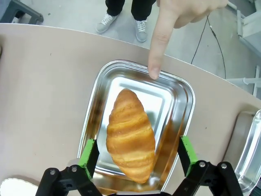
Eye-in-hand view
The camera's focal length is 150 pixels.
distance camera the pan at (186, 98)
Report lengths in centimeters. ~19.1 cm
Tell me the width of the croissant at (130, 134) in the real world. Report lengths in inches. ~2.5 in
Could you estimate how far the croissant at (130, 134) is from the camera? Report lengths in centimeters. ~18.5 cm
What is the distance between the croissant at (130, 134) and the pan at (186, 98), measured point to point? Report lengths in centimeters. ~8.9 cm
